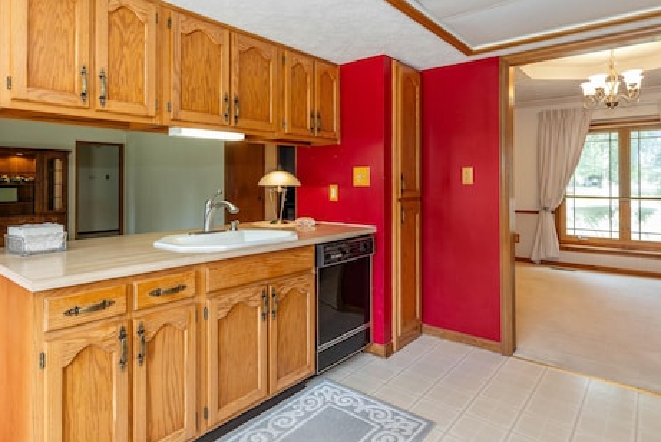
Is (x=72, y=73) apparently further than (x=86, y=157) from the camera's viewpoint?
No

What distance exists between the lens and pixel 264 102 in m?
2.59

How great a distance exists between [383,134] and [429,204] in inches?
34.3

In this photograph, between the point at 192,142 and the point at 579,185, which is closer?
the point at 192,142

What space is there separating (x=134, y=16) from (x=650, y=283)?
639cm

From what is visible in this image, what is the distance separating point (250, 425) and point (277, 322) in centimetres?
55

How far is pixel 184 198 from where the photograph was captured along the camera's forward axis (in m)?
5.40

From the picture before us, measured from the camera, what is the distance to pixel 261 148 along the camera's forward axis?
15.5ft

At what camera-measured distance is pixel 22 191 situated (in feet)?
18.6

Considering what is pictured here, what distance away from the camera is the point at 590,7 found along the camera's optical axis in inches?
95.3

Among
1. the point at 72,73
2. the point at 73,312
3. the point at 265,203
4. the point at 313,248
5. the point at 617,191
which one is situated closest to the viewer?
the point at 73,312

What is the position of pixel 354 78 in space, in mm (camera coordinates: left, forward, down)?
(-171, 3117, -1082)

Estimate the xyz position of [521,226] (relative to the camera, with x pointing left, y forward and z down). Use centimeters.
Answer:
(-300, 684, 8)

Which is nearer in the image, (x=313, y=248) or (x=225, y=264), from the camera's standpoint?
(x=225, y=264)

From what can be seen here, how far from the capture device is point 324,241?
261 cm

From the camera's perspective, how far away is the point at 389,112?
3.06m

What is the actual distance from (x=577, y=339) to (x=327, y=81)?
2916mm

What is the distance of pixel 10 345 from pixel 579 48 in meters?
3.60

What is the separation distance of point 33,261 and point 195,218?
3701 mm

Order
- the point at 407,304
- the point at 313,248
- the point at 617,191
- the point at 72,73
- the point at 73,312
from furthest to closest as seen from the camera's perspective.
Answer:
the point at 617,191, the point at 407,304, the point at 313,248, the point at 72,73, the point at 73,312

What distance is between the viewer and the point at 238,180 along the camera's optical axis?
15.4ft

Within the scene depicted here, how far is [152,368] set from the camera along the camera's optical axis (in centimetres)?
169

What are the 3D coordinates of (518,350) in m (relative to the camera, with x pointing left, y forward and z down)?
(-1.42, 3.31, 0.99)
